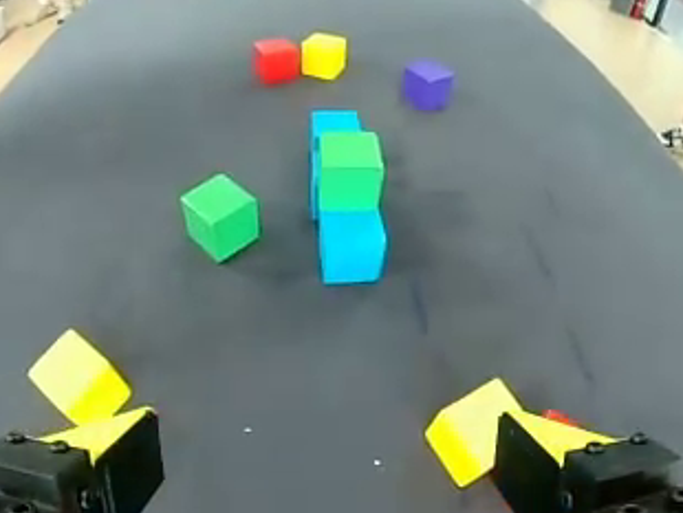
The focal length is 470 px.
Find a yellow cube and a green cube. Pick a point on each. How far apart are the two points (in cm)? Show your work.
Yellow cube: at (73, 377), depth ~ 16.5 cm
Green cube: at (221, 212), depth ~ 23.2 cm
Offset across the image ~ 8.8 cm
Depth offset = 23.2 - 16.5 = 6.7 cm
Straight-line distance = sqrt(offset across the image**2 + depth offset**2) = sqrt(8.8**2 + 6.7**2) = 11.1 cm
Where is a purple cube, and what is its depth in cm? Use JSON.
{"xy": [426, 80], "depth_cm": 34.3}
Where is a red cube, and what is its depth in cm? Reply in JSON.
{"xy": [274, 58], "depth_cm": 36.2}
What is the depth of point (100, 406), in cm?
17.3
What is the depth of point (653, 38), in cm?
281.8
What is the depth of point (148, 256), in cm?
24.9
